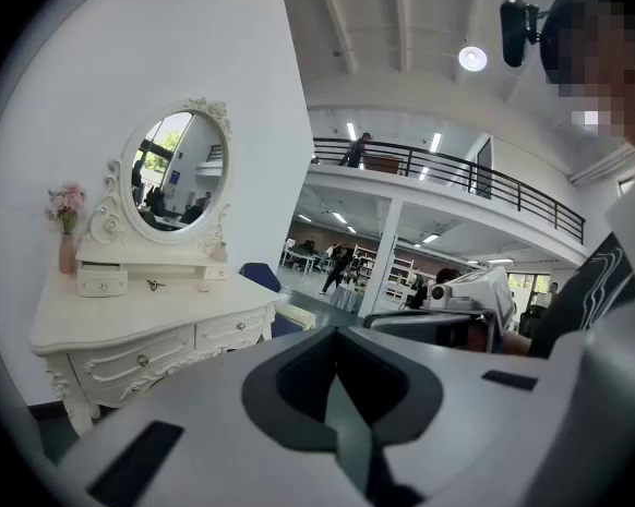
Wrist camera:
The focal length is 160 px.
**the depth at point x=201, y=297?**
I'd estimate 59.5 cm.

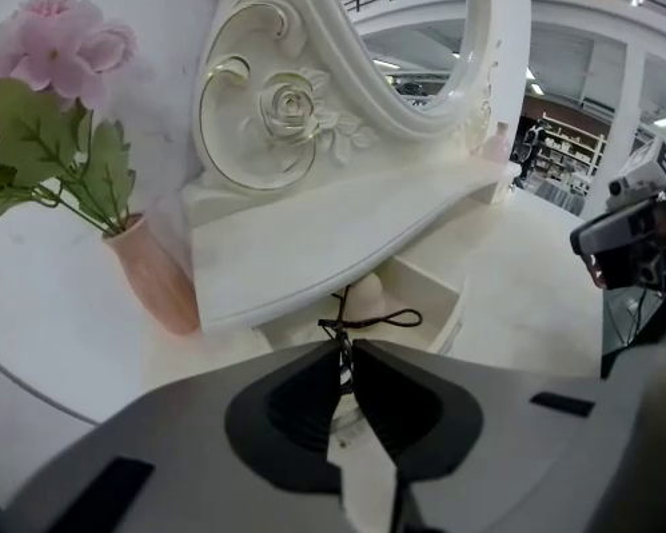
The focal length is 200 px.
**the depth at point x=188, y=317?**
I'd estimate 20.0 cm.

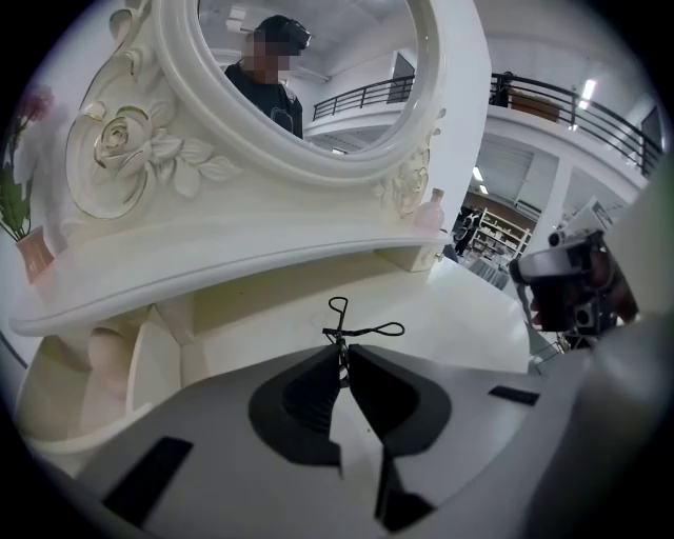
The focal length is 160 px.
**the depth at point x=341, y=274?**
I'd estimate 28.4 cm.

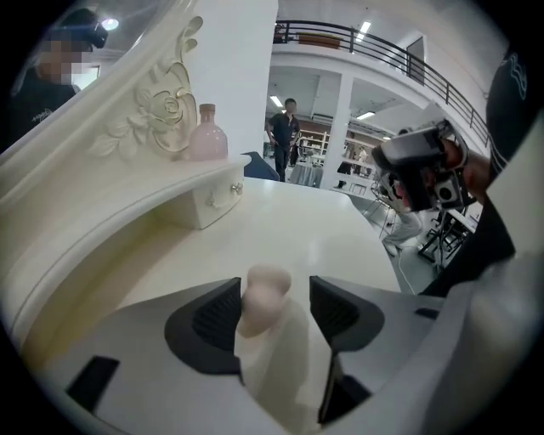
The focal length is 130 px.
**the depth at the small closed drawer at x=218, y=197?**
I'd estimate 20.0 cm.

